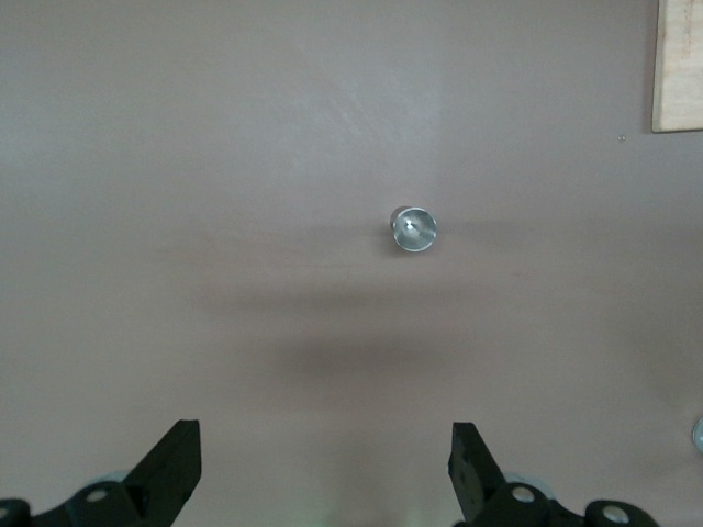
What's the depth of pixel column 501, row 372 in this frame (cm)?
Its depth is about 61.9 centimetres.
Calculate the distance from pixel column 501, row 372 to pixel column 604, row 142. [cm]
34.6 centimetres
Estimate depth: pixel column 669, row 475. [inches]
I'd say 25.5 inches.
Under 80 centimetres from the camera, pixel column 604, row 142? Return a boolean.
true
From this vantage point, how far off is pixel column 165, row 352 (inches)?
24.2 inches from the camera.
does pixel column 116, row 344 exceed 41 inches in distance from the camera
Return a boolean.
false
